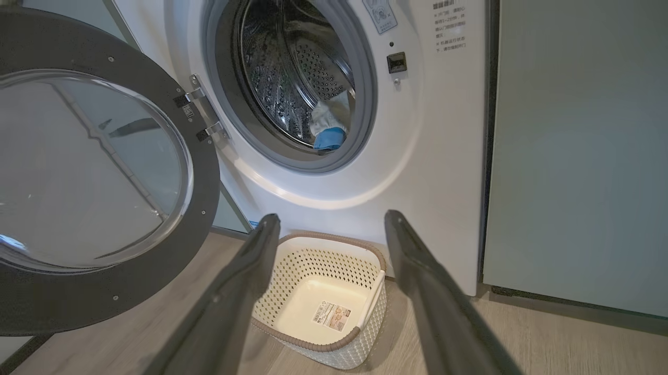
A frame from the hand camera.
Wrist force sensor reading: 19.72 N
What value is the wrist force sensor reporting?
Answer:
19.72 N
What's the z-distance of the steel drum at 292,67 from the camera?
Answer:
71.4 centimeters.
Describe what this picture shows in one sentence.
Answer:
A white front-loading washing machine stands with its round door open and a bit of blue and white cloth inside, while an empty cream basket sits on the floor in front of it between two dark gripper fingers.
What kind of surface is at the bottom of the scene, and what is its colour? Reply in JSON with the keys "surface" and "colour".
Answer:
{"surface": "wood-look floor", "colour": "light greyish brown"}
